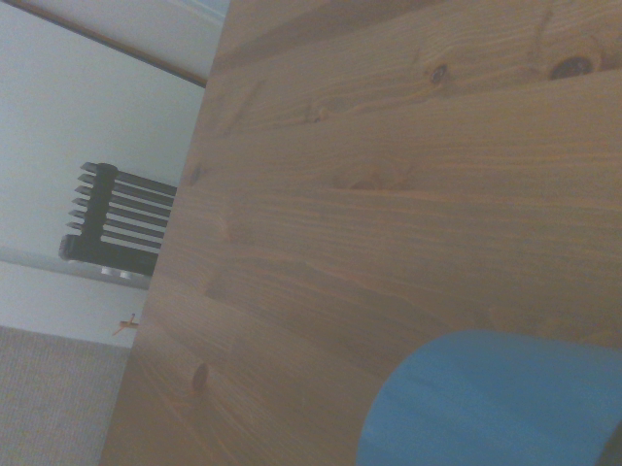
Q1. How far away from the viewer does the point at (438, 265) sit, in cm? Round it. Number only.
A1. 27

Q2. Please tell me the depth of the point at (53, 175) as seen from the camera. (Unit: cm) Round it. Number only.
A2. 198

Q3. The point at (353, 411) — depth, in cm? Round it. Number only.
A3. 29

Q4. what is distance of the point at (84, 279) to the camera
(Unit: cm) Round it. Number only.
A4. 209

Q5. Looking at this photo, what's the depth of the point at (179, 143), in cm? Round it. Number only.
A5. 213

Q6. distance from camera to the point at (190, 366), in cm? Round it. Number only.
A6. 47

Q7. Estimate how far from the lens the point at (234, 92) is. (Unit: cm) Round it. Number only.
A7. 56

